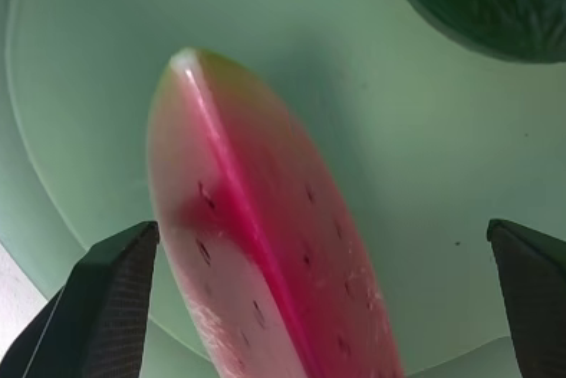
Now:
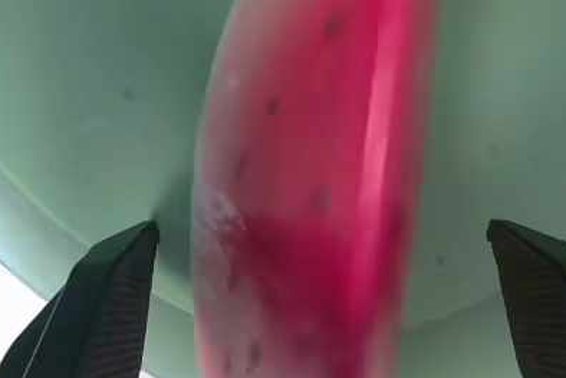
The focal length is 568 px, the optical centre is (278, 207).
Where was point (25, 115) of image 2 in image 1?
[82, 169]
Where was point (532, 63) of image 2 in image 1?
[495, 182]
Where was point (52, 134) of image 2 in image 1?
[102, 187]
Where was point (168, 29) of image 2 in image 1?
hidden
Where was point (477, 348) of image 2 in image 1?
out of view
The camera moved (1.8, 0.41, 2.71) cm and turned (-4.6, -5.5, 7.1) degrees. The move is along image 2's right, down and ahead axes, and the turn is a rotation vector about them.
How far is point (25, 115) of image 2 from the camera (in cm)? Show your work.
Match in image 1: (82, 169)
Lens distortion: small
With the camera's turn undone = (82, 169) rotated by (4.6, 5.5, -7.1) degrees = (134, 145)
Disparity in x = 134 - 25 = 109 px
Pixels from centre = 134 - 278 = -144 px
Depth = (focal length · move right - pixels from centre · move ahead) / disparity = (568 · 1.8 - (-144) · 2.71) / 109 = (1022.4 - (-390.24)) / 109 = 1412.64 / 109 = 13.0 cm
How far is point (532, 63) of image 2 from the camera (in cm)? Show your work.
Match in image 1: (495, 182)
Lens distortion: small
With the camera's turn undone = (495, 182) rotated by (4.6, 5.5, -7.1) degrees = (554, 102)
Disparity in y = 102 - 63 = 39 px
Pixels from centre = 102 - 207 = -105 px
Depth = (focal length · move down - pixels from centre · move ahead) / disparity = (568 · 0.41 - (-105) · 2.71) / 39 = (232.88 - (-284.55)) / 39 = 517.43 / 39 = 13.3 cm
